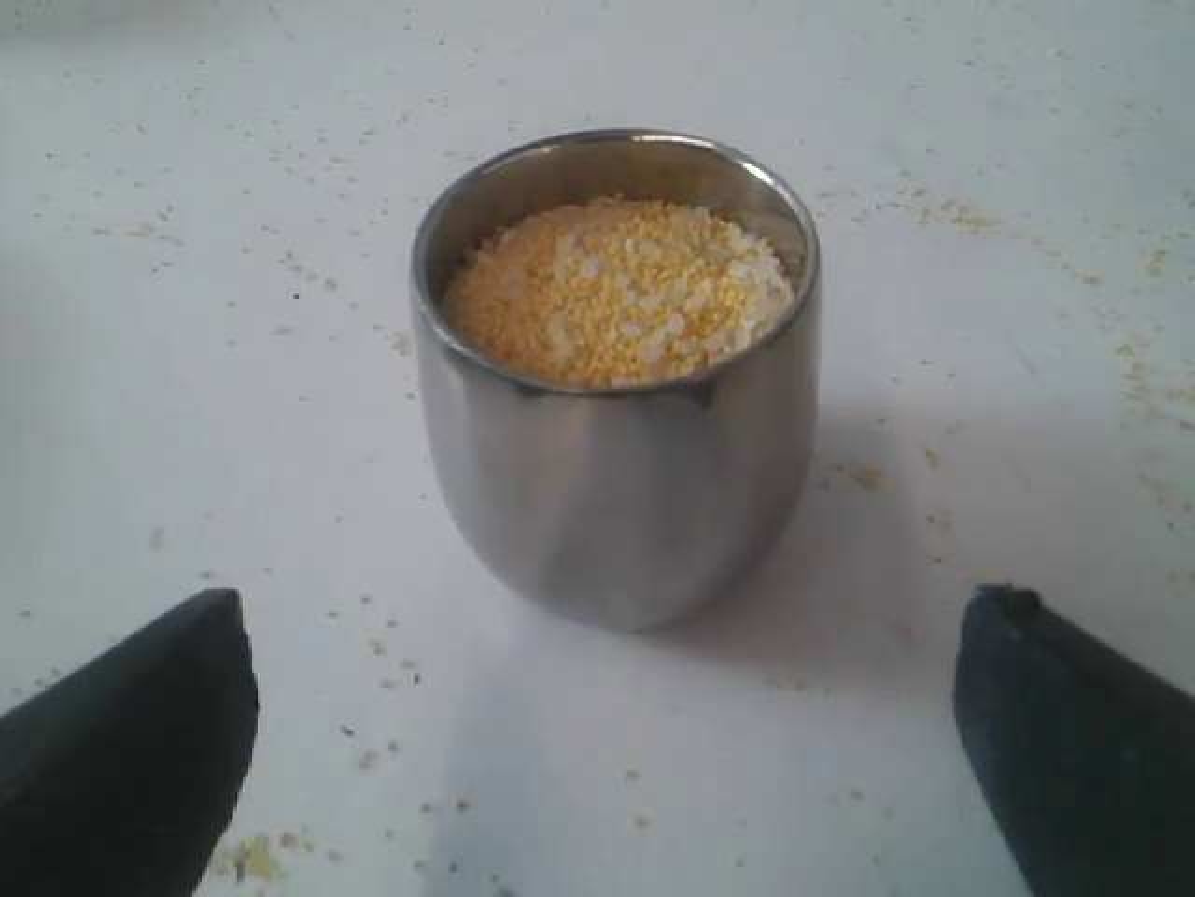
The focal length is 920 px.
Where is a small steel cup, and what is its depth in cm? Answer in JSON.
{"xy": [620, 505], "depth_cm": 14.4}
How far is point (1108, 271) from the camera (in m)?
0.257
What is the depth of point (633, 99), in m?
0.332
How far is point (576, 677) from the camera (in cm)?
18.1
